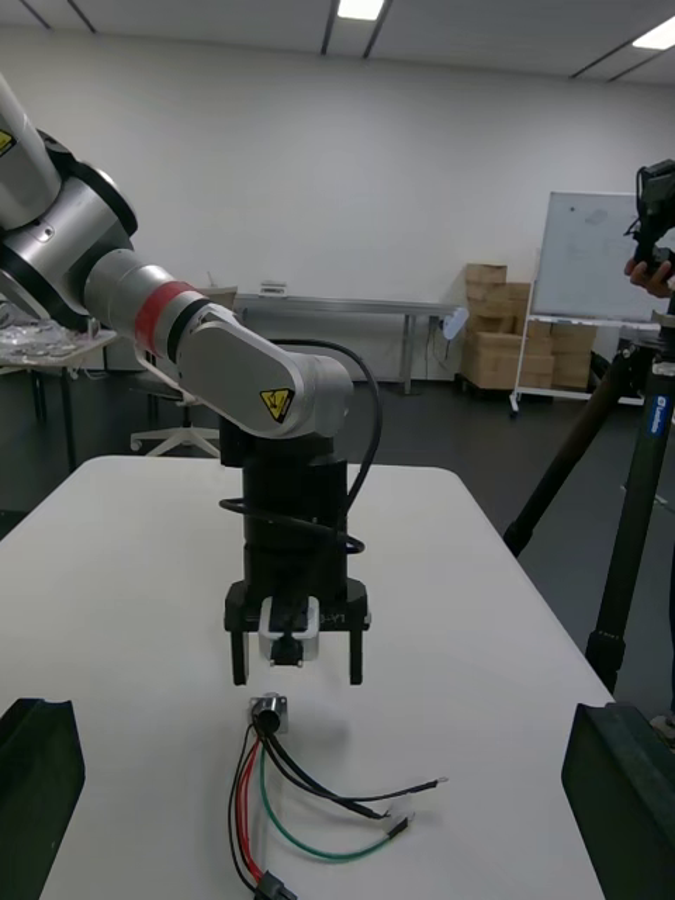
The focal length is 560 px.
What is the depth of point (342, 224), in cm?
503.4
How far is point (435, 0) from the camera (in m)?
3.80
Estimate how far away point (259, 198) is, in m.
4.95
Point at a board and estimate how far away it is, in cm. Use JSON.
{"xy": [584, 255], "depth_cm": 437.0}
